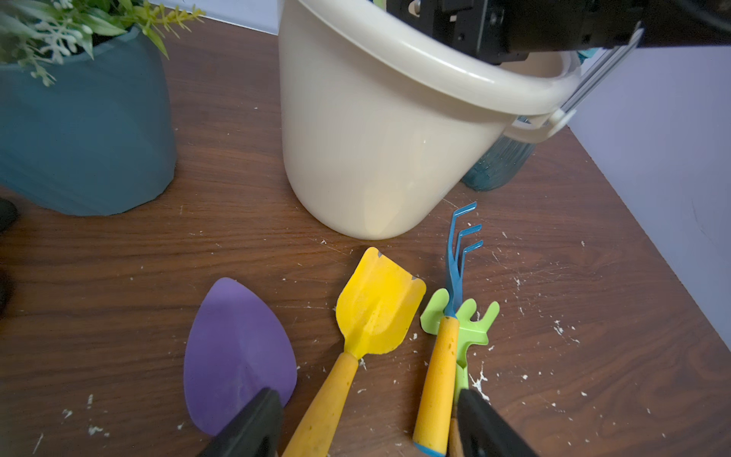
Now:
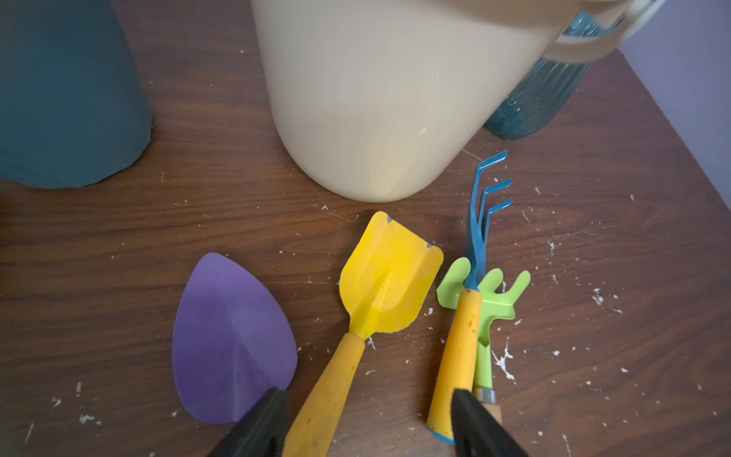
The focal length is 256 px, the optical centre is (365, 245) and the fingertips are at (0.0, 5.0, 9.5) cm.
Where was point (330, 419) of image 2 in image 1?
[328, 428]
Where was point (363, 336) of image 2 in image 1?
[356, 355]
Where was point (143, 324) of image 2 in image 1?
[156, 341]
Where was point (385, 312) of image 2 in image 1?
[375, 336]
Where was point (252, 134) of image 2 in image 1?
[262, 176]
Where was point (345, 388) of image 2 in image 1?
[341, 401]
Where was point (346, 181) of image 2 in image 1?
[344, 220]
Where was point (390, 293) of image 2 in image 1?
[379, 318]
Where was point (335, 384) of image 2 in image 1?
[333, 397]
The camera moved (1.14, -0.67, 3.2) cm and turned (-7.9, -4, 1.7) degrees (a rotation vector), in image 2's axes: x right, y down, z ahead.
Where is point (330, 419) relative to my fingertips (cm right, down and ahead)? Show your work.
In image 1: (328, 428)
Lens distortion: small
Corrected for the turn = (328, 428) rotated by (7.9, 4, -1.7) degrees = (353, 379)
Disparity in y = 379 - 419 = -40 px
Pixels from centre = 379 - 245 = 134 px
Depth = (focal length * move down - pixels from centre * move ahead) / disparity = (256 * (-0.67) - 134 * 3.2) / (-40) = (-171.52 - 428.8) / (-40) = -600.32 / (-40) = 15.0 cm
Right of the camera ~ -2.1 cm
Down from the camera ~ 9.5 cm
Offset = (right, down, depth) - fingertips = (-2.1, 9.5, 15.0) - (0.0, 5.0, 9.5) = (-2.1, 4.5, 5.5) cm
Between the fingers? no
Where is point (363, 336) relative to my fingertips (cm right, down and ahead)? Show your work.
In image 1: (356, 355)
Lens distortion: small
Corrected for the turn = (356, 355) rotated by (7.9, 4, -1.7) degrees = (377, 315)
Disparity in y = 315 - 336 = -21 px
Pixels from centre = 315 - 245 = 70 px
Depth = (focal length * move down - pixels from centre * move ahead) / disparity = (256 * (-0.67) - 70 * 3.2) / (-21) = (-171.52 - 224) / (-21) = -395.52 / (-21) = 18.8 cm
Right of the camera ~ -0.2 cm
Down from the camera ~ 6.2 cm
Offset = (right, down, depth) - fingertips = (-0.2, 6.2, 18.8) - (0.0, 5.0, 9.5) = (-0.2, 1.2, 9.3) cm
Between the fingers? no
